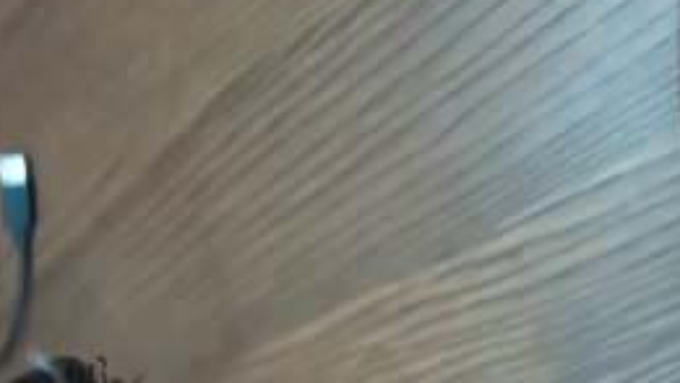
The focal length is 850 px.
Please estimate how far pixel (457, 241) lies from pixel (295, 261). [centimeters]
8.6cm.
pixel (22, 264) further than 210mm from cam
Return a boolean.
True
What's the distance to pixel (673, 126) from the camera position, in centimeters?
32.1cm.
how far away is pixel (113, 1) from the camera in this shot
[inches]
17.3in.
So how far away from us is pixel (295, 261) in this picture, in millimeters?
427mm.
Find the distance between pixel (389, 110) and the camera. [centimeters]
38.1cm.
